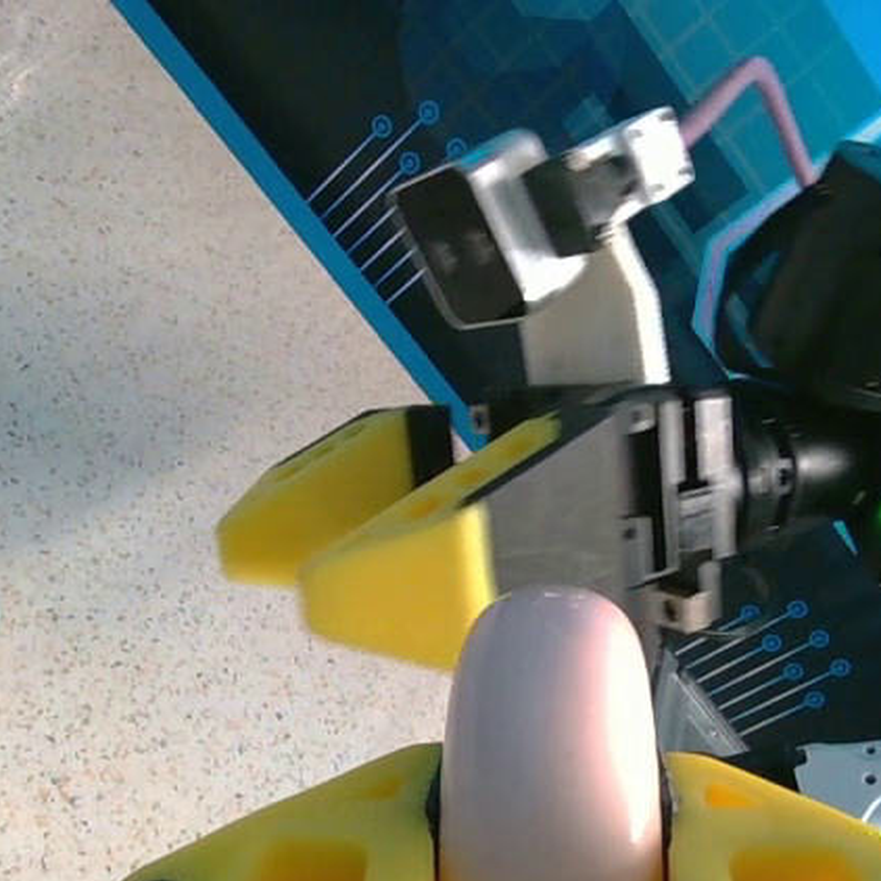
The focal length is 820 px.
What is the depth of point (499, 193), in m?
0.19
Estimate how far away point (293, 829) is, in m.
0.07
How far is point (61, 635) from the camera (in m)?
0.33
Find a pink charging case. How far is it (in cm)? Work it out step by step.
Pixel: (550, 731)
Edges: (441, 794), (660, 794)
Span in the image = 660 − 441 = 219 px
Actual span ≈ 1.9 cm
Depth = focal length × actual span / span in the image = 820 × 1.9 / 219 = 7.1 cm
